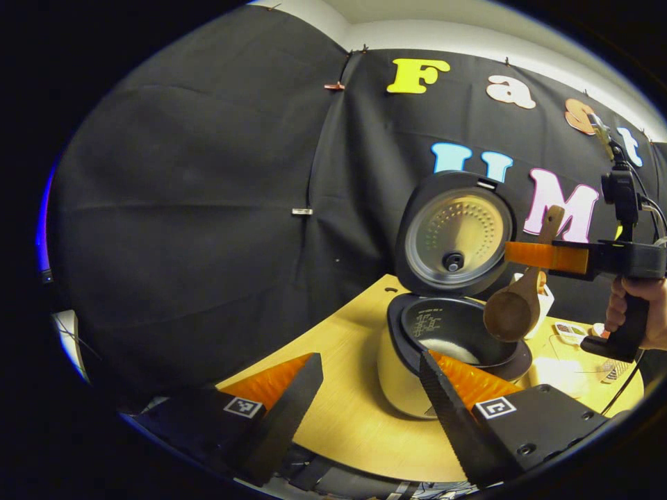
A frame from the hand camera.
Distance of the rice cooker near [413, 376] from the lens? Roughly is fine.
20 cm
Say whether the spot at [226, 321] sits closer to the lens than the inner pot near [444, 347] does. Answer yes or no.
No
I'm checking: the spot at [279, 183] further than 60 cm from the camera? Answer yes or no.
Yes
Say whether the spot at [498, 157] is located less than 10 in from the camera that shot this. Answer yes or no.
No
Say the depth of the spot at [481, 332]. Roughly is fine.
32 cm
